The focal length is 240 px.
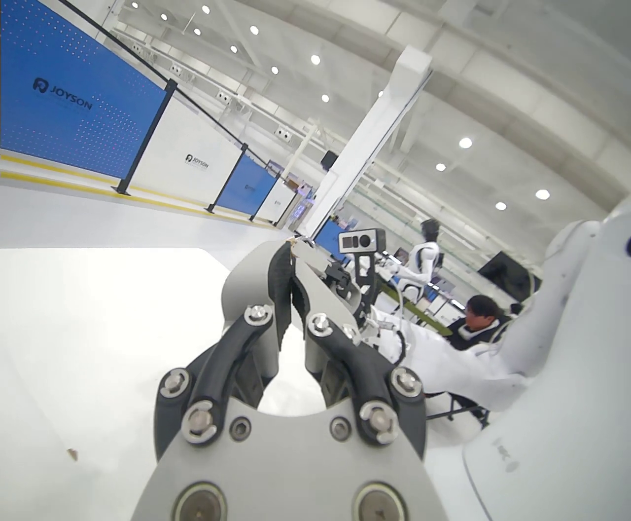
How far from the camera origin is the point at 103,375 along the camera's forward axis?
294mm

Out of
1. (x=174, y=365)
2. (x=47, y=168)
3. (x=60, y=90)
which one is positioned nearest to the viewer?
(x=174, y=365)

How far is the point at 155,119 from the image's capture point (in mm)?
2086

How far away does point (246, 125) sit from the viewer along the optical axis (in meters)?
6.55

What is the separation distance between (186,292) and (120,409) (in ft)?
1.01

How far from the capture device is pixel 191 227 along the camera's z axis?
2603mm

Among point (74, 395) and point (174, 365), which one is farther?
point (174, 365)

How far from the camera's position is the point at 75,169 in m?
1.80

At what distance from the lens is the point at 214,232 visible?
292.5cm

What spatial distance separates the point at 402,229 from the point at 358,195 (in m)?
1.59

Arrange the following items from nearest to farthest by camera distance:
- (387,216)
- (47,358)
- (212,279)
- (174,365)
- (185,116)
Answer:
(47,358), (174,365), (212,279), (185,116), (387,216)

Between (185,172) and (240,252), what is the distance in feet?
3.82

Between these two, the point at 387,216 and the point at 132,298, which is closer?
the point at 132,298

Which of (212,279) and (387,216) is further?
(387,216)

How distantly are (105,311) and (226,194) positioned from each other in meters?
3.64

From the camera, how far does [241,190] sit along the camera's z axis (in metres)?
3.96

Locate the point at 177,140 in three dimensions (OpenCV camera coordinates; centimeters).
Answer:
(-128.0, -130.1, 243.1)

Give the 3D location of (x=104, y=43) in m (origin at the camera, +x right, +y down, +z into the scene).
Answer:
(-1.340, -1.521, 1.439)

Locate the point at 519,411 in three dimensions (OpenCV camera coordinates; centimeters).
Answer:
(22.9, 15.3, 22.5)

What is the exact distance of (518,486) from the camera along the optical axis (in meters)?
0.17

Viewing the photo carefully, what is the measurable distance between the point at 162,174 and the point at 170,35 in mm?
7089

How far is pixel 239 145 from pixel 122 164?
1.60m

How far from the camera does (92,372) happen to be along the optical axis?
11.38 inches
